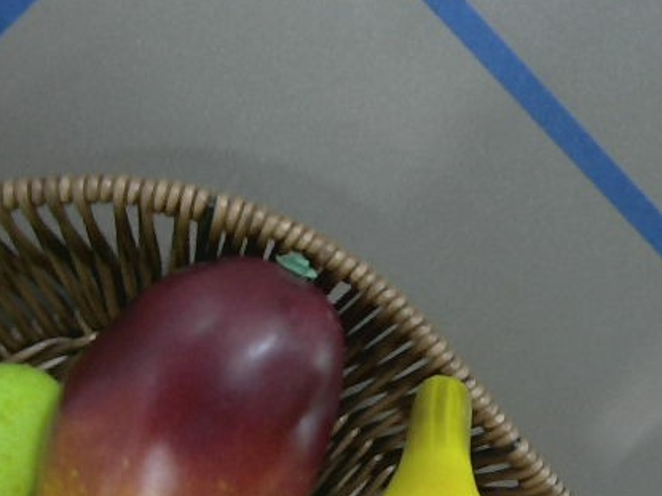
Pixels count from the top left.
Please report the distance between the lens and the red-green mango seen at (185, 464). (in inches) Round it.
6 in

